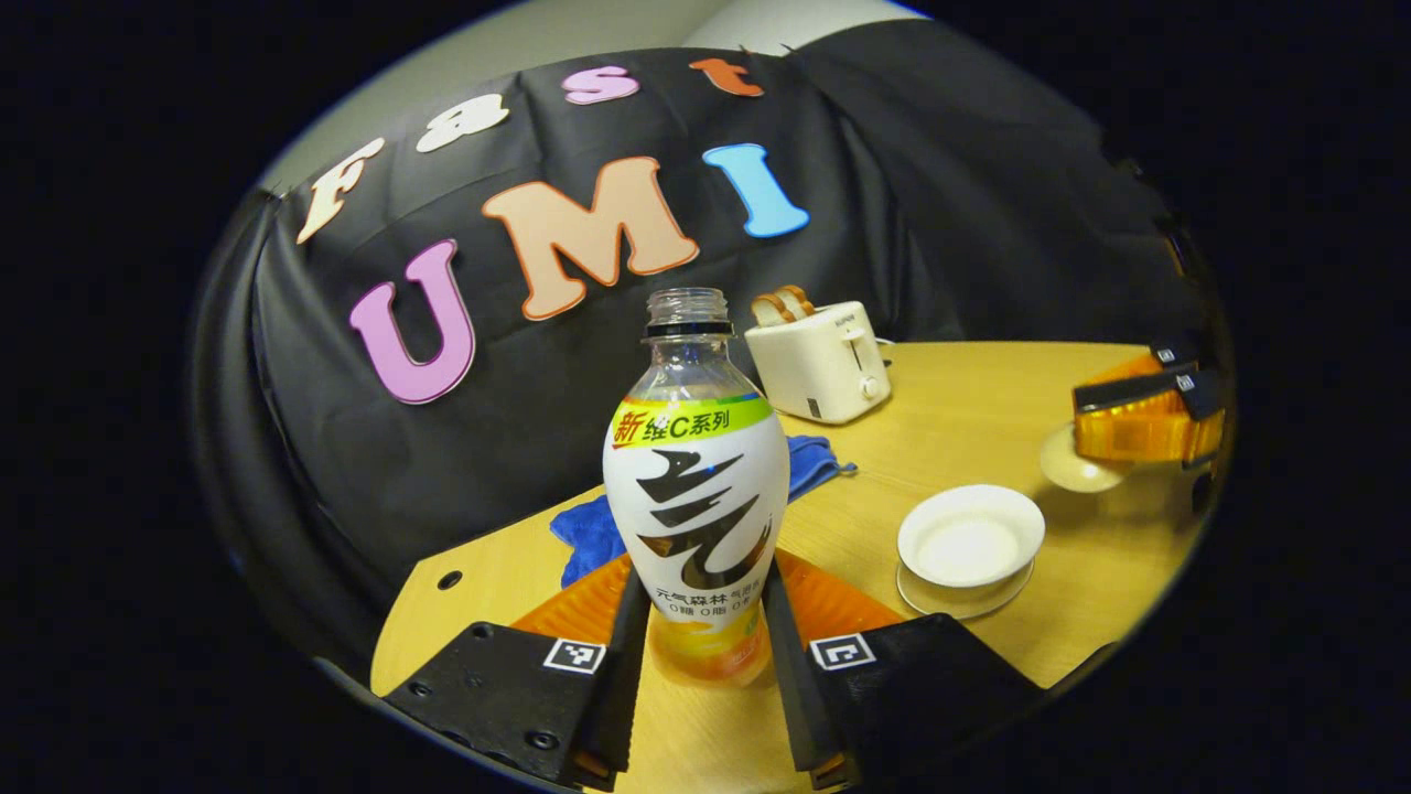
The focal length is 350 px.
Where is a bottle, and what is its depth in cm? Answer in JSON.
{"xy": [692, 444], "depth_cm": 7.8}
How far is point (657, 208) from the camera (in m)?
0.636
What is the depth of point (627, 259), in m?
0.628
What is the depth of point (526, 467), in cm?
60.2
